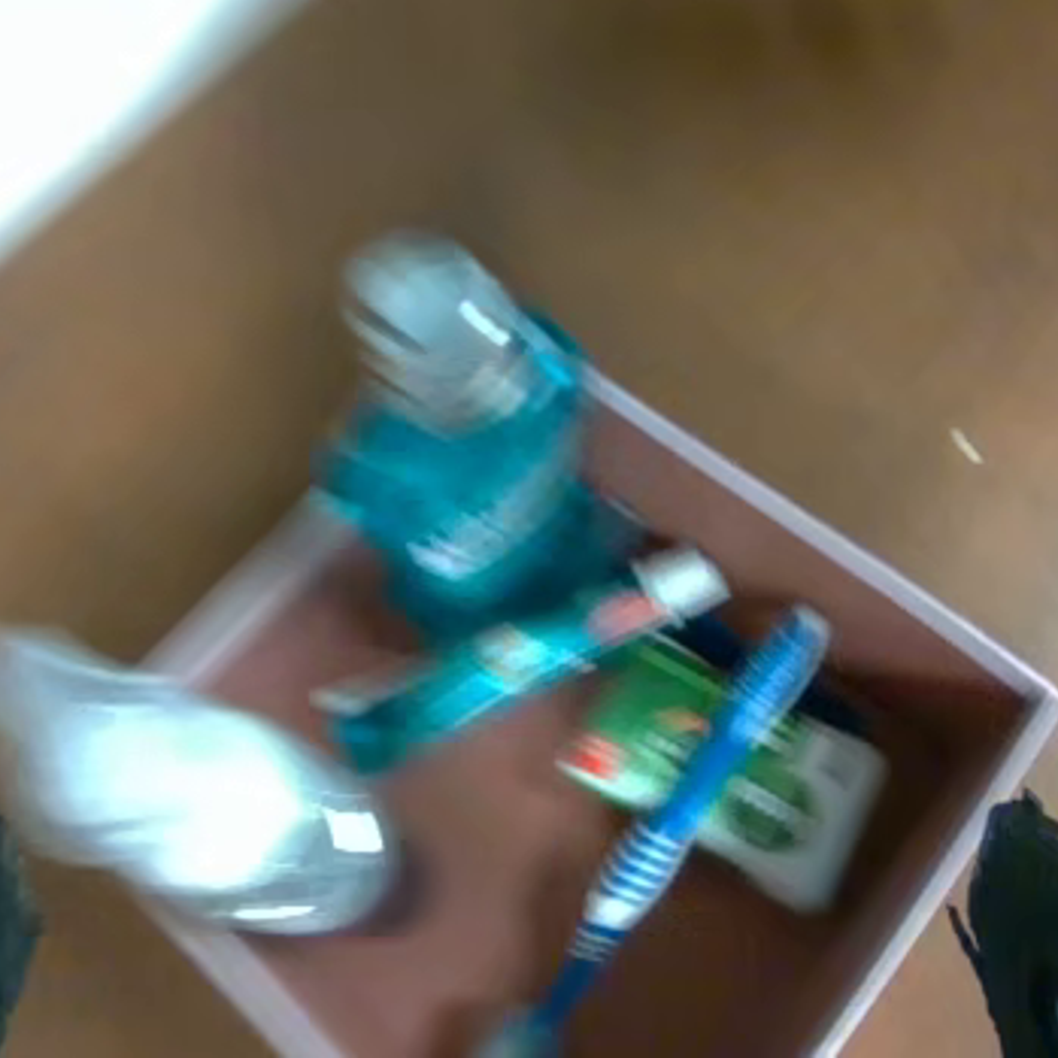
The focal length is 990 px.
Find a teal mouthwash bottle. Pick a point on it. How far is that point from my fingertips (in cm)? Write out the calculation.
Where the fingertips would meet: pixel (496, 862), depth ≈ 9.5 cm
Teal mouthwash bottle: pixel (492, 532), depth ≈ 28.9 cm
Ahead = object depth - fingertip depth = 28.9 - 9.5 = 19.4 cm
Right of the fingertips ≈ -0.3 cm
Down from the fingertips ≈ -2.8 cm
Straight-line distance = √(ahead² + right² + down²) = √(19.4² + (-0.3)² + (-2.8)²) = 19.6 cm
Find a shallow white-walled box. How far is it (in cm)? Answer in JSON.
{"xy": [735, 980], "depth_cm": 31.5}
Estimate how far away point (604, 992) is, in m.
0.318
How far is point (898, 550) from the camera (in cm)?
37.1
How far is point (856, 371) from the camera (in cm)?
40.3
